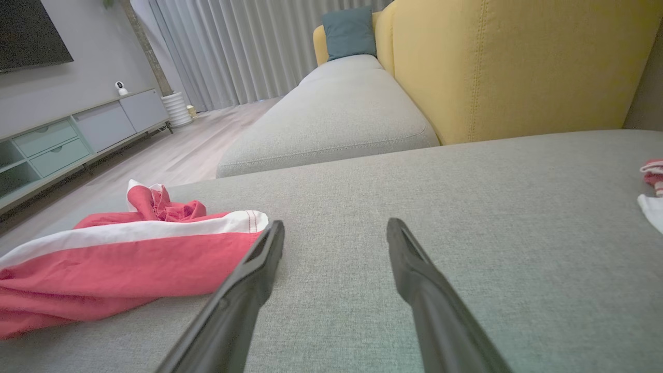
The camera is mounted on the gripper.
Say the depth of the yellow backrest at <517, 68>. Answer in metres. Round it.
0.40m
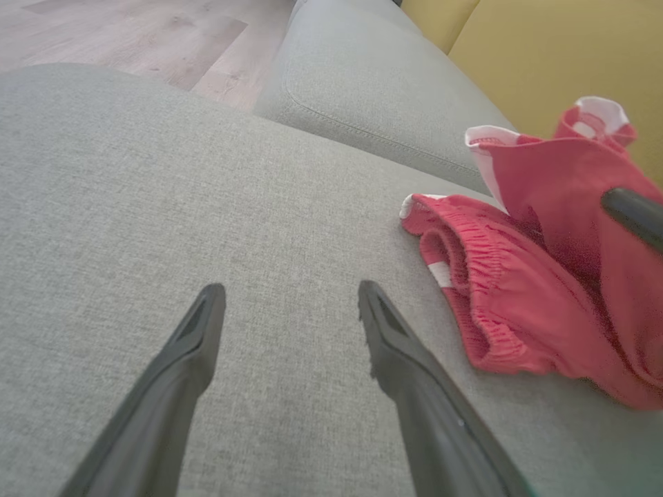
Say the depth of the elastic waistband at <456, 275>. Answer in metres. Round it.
0.20m
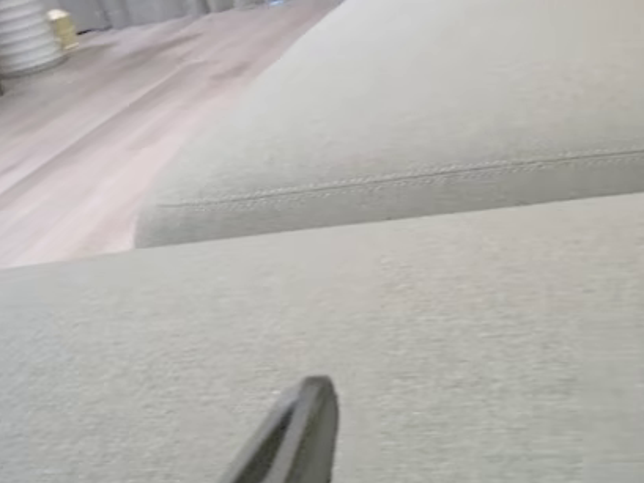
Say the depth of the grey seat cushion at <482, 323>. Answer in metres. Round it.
0.29m
